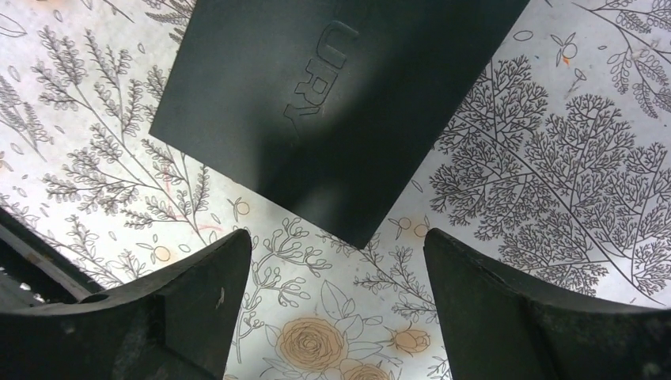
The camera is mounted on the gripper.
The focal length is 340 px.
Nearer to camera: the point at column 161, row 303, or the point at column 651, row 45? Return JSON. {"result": "point at column 161, row 303"}
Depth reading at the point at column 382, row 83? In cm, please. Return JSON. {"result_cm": 12.2}
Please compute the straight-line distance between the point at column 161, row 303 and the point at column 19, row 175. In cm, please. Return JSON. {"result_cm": 16.2}
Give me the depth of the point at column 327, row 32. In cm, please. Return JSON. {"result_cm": 11.9}
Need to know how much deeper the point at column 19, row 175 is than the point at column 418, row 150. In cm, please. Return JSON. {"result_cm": 4.5}
